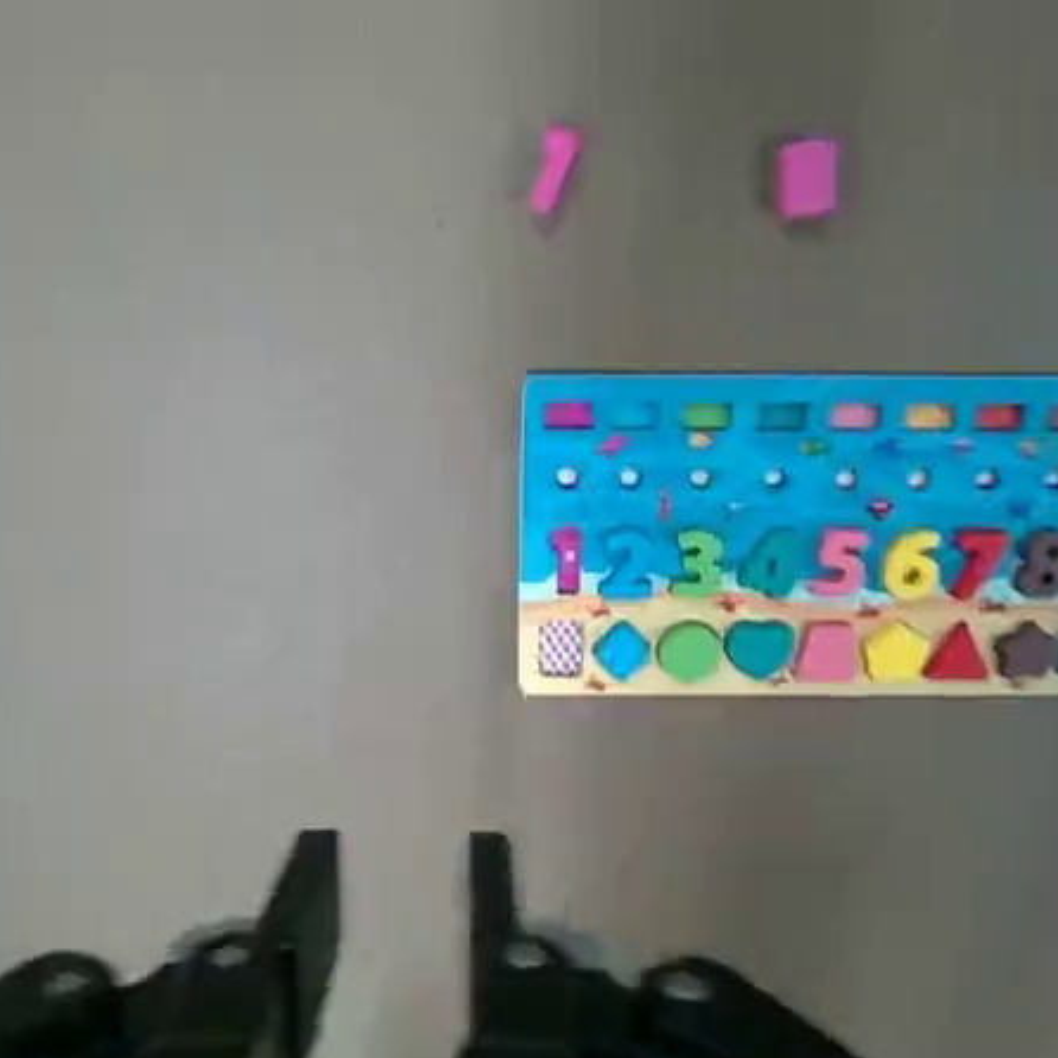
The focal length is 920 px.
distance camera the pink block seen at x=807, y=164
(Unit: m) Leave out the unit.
0.430
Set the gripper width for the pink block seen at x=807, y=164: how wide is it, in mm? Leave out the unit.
27
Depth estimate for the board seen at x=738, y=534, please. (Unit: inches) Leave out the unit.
19.4
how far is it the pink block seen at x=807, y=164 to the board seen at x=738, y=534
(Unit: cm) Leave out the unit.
18.3
